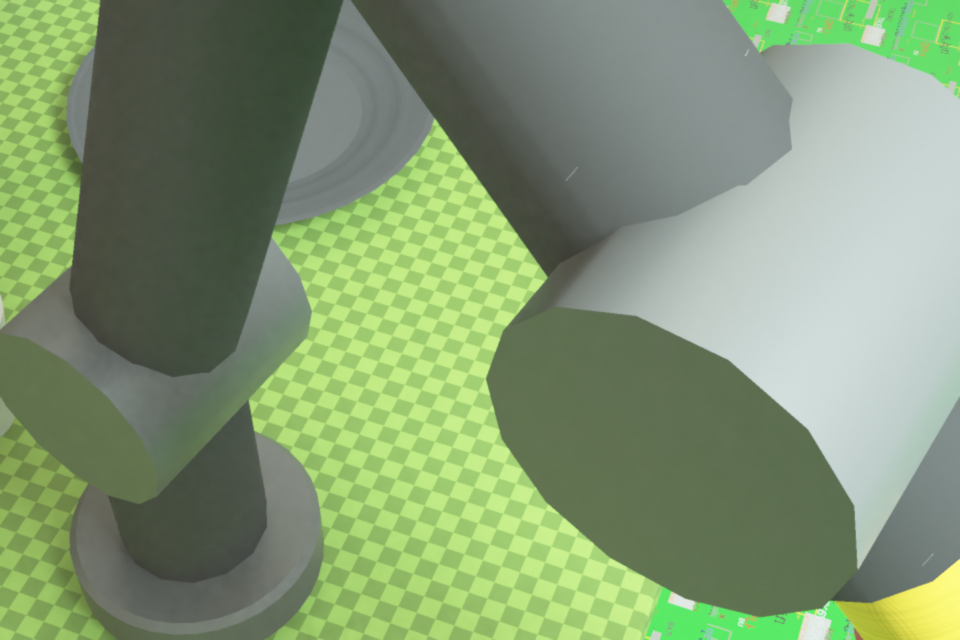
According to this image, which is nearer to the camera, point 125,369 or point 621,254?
point 621,254

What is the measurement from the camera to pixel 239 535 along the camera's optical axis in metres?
0.795

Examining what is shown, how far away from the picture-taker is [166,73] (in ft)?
1.631

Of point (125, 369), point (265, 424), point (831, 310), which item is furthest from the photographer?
point (265, 424)

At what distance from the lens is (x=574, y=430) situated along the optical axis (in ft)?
1.260

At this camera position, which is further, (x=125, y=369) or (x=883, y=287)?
(x=125, y=369)

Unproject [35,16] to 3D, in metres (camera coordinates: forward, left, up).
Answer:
(1.142, 0.317, 0.217)

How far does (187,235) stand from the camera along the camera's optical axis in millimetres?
572

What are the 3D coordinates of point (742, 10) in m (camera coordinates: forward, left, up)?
(2.509, -0.412, 0.485)

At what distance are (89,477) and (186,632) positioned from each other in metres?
0.113

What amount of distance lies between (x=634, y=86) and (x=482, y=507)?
53.3cm

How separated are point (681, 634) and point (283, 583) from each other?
1.072 metres

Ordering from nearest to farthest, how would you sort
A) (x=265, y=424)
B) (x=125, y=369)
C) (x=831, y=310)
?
(x=831, y=310), (x=125, y=369), (x=265, y=424)

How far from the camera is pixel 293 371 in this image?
0.936 metres

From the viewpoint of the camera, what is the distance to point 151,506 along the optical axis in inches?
29.65

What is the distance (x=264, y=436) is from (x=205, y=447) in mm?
138

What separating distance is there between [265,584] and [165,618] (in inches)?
2.03

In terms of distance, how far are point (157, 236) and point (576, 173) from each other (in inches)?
9.60

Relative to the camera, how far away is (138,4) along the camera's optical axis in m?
0.480

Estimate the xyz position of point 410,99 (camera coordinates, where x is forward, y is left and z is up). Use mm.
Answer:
(1064, 46, 147)

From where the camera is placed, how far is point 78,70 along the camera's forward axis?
107.2 cm

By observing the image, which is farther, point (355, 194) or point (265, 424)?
point (355, 194)

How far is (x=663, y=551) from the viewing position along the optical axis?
0.397 meters
